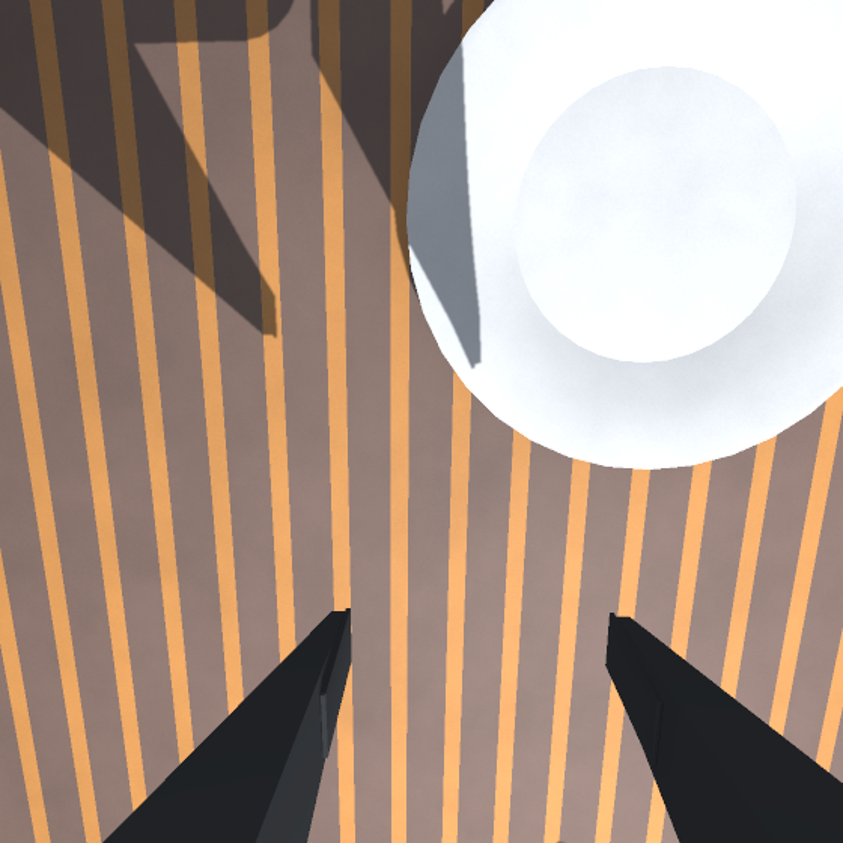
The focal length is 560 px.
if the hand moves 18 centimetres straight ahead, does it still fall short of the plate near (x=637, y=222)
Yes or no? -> No
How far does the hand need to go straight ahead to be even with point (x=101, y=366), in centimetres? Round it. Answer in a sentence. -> Depth-wise, along the approach, point (x=101, y=366) lies in front of the fingers by 10 centimetres.
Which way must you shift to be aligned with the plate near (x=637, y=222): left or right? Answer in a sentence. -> The plate near (x=637, y=222) is positioned to the gripper's right.
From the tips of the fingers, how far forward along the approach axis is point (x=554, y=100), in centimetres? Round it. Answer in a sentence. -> Measured along the approach axis, the fingertips are short of point (x=554, y=100) by 9 centimetres.
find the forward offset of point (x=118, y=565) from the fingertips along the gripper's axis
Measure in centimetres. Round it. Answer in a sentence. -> For the fingertips to be even with point (x=118, y=565), the arm must advance 10 centimetres.
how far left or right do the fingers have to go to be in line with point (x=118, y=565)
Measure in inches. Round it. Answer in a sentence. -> The sideways correction needed to align the end effector with point (x=118, y=565) is 6 inches to the left.
